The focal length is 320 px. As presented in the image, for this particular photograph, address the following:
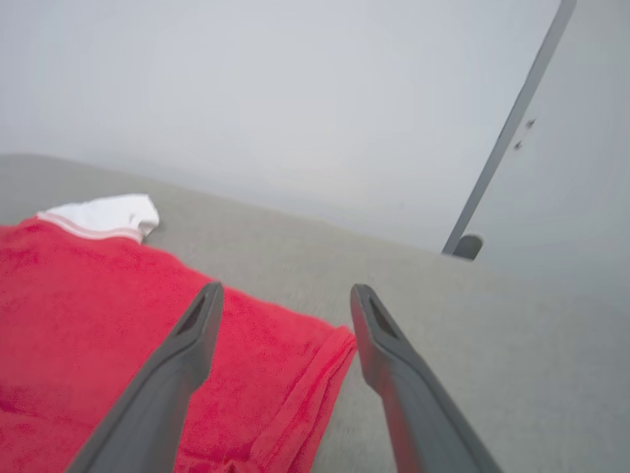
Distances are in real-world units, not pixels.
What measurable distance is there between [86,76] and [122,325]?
2.018 feet

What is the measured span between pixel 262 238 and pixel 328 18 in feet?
1.09

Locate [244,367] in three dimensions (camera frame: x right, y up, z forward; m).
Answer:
(-0.055, -0.104, 0.250)

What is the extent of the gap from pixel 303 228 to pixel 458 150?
289 millimetres

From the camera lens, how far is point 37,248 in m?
0.31

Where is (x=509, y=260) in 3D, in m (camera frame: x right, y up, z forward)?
(0.416, -0.052, 0.730)

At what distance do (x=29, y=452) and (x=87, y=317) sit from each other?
0.11 m

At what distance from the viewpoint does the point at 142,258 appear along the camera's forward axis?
317mm

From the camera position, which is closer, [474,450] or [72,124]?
[474,450]

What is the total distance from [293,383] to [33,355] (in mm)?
210

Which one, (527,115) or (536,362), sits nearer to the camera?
(536,362)

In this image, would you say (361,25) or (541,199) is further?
(541,199)

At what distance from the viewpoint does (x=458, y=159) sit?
0.54m

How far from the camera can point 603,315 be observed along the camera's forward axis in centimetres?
39.1

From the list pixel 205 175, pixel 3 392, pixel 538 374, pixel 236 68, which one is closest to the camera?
pixel 3 392

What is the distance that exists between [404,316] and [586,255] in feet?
1.88

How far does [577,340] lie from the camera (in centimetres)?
34.6

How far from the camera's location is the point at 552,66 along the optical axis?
19.66 inches

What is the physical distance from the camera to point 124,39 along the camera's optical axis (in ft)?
1.78

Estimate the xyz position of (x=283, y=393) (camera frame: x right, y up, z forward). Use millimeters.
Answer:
(-23, -117, 238)

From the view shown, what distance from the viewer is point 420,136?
0.53m

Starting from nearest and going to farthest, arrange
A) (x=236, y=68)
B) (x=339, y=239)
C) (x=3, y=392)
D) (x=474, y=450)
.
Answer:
1. (x=474, y=450)
2. (x=3, y=392)
3. (x=339, y=239)
4. (x=236, y=68)

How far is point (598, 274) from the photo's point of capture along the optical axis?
0.69m
